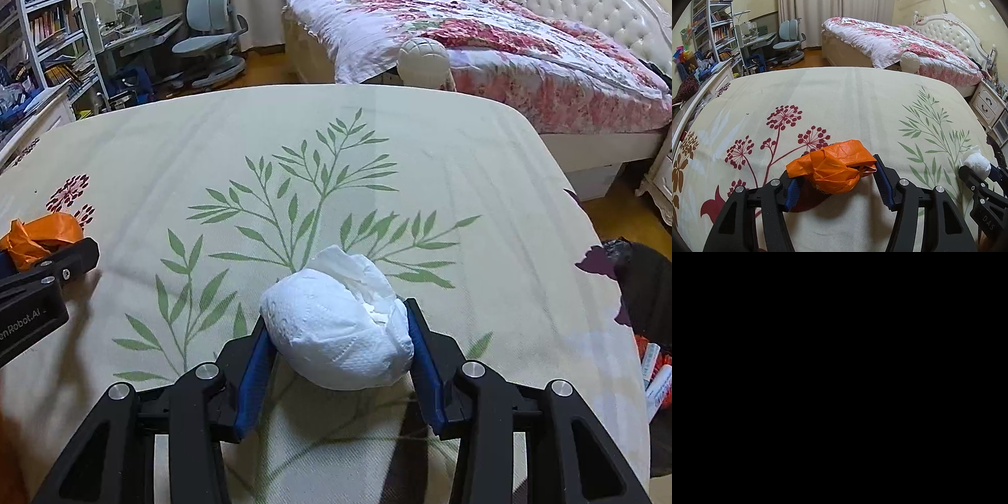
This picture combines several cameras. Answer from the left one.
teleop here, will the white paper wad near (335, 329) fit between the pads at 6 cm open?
Yes

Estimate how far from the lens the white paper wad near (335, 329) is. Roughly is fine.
9 cm

